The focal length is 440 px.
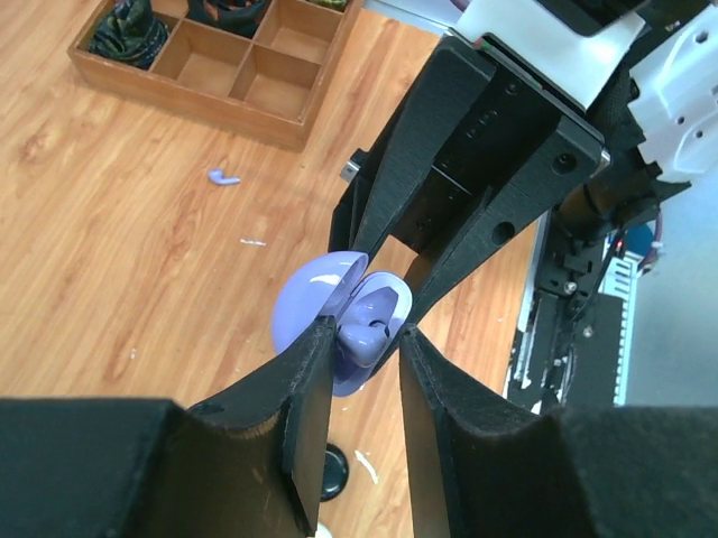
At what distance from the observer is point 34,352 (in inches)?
15.67

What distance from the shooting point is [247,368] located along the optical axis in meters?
0.419

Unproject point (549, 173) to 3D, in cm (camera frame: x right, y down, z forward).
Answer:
(6.6, -3.6, 15.7)

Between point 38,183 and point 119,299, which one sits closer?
point 119,299

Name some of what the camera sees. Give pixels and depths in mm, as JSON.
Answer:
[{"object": "loose earbud", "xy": [222, 176], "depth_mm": 483}]

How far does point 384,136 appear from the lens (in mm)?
183

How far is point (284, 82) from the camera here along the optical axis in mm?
531

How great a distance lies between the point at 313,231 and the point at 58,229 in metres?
0.257

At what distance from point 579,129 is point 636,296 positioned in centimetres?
42.8

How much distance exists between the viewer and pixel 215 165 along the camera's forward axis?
48.7 centimetres

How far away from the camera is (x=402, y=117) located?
15.8 centimetres

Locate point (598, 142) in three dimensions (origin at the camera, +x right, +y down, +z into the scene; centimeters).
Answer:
(8.3, -4.7, 15.6)

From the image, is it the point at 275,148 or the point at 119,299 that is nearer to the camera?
the point at 119,299

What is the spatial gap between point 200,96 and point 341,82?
17.8cm

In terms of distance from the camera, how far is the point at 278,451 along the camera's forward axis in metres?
0.061

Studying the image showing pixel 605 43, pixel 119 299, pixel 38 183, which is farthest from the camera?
pixel 38 183

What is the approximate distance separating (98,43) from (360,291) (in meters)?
0.475

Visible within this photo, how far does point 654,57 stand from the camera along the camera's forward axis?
247 millimetres
